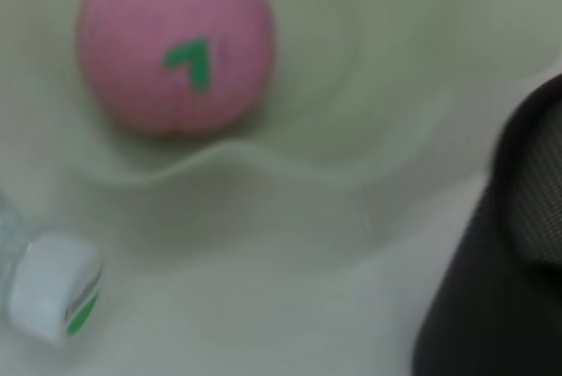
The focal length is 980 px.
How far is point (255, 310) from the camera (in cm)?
32.3
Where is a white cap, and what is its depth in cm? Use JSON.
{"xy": [54, 295], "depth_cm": 28.3}
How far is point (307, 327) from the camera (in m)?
0.319
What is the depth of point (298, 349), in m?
0.316
